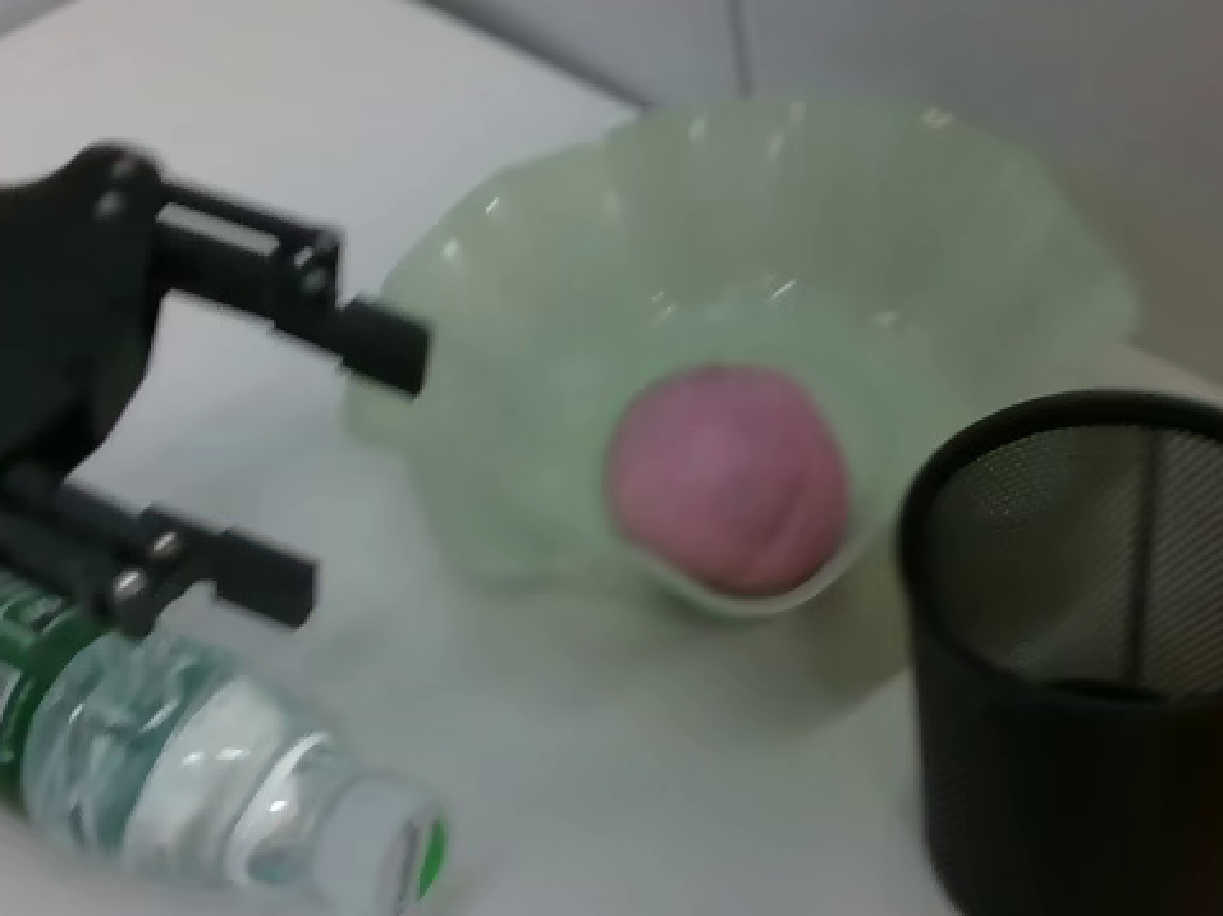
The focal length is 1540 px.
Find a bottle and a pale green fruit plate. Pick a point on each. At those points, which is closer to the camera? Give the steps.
Bottle: pixel (149, 756), depth ≈ 36.7 cm
Pale green fruit plate: pixel (866, 246), depth ≈ 49.4 cm
Depths: 36.7 < 49.4
Closer to the camera: bottle
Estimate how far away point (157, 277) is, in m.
0.342
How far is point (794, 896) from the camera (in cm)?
36.6
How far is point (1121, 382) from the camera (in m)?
0.467
